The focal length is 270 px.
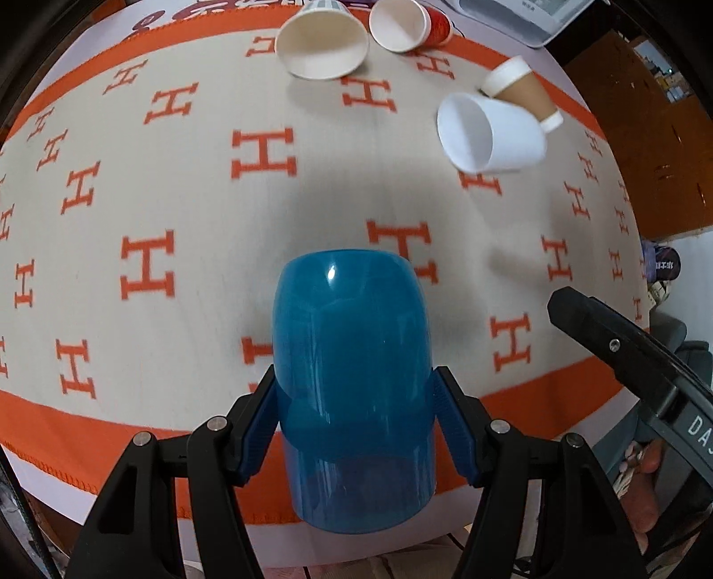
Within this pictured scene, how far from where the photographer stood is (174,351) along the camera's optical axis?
0.468 ft

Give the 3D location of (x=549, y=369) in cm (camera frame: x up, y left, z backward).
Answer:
(-6.3, -18.3, -20.5)

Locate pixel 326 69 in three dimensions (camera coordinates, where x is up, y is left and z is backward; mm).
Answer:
(200, 24, -172)

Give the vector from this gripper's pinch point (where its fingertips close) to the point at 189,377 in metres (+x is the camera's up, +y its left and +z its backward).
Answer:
(-0.012, 0.103, -0.013)

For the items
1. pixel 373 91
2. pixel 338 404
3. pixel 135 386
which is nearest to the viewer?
pixel 338 404

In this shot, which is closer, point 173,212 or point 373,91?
point 173,212

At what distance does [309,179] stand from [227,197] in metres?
0.06

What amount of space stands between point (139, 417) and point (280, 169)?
19.8 centimetres

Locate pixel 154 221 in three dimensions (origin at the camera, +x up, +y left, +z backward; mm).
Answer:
(55, 137, -144)

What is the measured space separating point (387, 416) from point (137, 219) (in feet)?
0.65

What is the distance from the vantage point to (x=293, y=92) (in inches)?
6.77

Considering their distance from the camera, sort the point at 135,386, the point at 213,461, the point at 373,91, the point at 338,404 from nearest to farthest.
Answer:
the point at 213,461 → the point at 338,404 → the point at 135,386 → the point at 373,91

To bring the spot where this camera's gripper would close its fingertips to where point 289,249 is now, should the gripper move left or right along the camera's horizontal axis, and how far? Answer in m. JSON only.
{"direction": "left", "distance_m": 0.040}

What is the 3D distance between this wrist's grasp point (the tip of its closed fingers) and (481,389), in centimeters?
11.6

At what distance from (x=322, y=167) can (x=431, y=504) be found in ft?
0.88

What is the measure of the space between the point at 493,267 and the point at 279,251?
0.16 m

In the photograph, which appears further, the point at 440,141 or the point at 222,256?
the point at 440,141

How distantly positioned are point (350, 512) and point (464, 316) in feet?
0.50

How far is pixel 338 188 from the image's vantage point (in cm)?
17.4

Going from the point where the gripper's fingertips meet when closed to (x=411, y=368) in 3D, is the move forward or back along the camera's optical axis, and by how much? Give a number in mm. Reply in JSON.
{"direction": "back", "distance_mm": 40}

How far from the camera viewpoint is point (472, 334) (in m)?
0.19

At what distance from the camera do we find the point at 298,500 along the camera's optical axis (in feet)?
0.27

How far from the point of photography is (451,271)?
18.7cm

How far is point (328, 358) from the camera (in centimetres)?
8.3

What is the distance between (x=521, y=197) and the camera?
212 mm

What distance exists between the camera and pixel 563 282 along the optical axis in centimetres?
21.8
